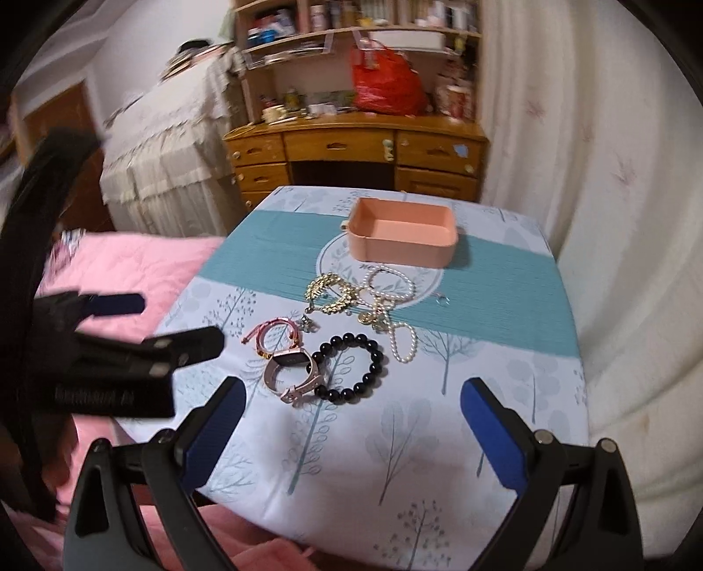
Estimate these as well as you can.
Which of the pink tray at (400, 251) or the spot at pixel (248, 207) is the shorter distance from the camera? The pink tray at (400, 251).
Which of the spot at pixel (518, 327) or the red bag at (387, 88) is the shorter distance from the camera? The spot at pixel (518, 327).
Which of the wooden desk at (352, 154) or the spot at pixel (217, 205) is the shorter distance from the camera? The wooden desk at (352, 154).
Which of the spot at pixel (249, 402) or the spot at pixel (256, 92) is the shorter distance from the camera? The spot at pixel (249, 402).
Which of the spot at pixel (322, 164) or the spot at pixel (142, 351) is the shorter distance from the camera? The spot at pixel (142, 351).
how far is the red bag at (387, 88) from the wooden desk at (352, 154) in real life ~33.9cm.
